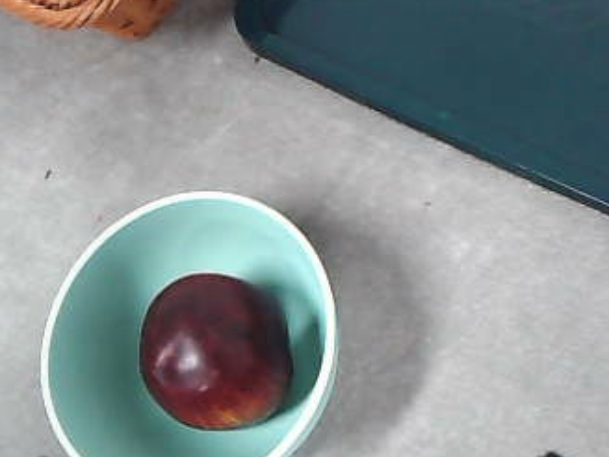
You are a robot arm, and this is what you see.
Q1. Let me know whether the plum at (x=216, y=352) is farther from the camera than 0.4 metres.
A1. no

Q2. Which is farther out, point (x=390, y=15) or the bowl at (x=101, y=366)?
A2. It would be point (x=390, y=15).

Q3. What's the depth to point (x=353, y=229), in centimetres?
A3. About 36.8 centimetres.

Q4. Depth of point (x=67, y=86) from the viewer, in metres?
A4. About 0.447 metres.

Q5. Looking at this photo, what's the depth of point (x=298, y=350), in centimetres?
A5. Close to 34.7 centimetres.

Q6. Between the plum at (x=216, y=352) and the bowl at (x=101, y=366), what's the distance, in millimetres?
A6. 64 millimetres

